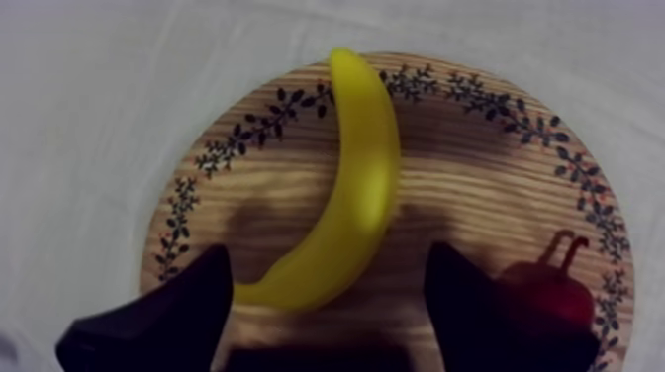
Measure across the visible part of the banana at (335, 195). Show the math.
Actual size ≈ 13.1 cm
Endpoints: (287, 311), (382, 84)
Size in pixels = √((382 - 287)² + (311 - 84)²) = 246 px
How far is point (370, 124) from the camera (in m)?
0.19
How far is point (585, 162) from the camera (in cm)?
18.6
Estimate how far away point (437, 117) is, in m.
0.20
